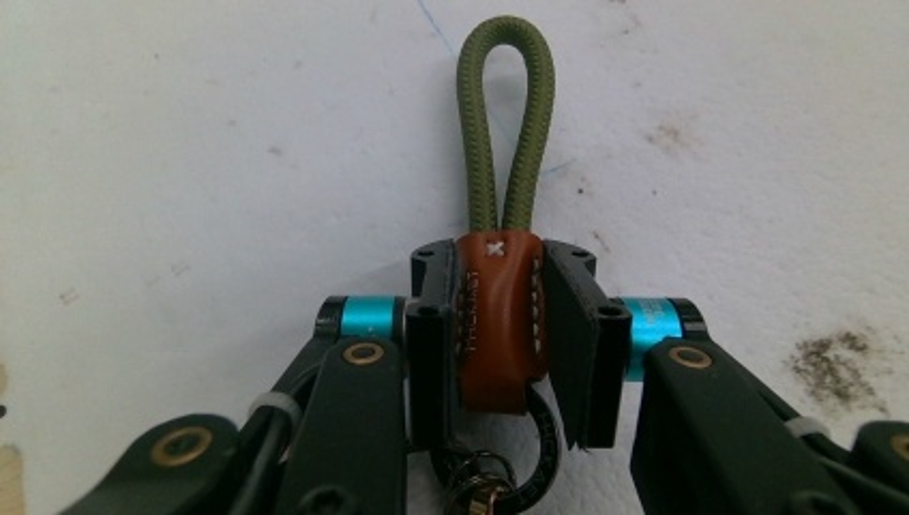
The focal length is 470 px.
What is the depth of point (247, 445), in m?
0.058
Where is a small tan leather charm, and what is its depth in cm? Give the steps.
Position in the image: (502, 357)
Edges: (502, 230), (502, 410)
Size in pixels = 410 - 230 = 180 px
Real size ≈ 3.5 cm
Depth = focal length × real size / size in pixels = 470 × 3.5 / 180 = 9.1 cm
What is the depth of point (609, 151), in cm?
13.6
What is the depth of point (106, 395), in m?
0.108
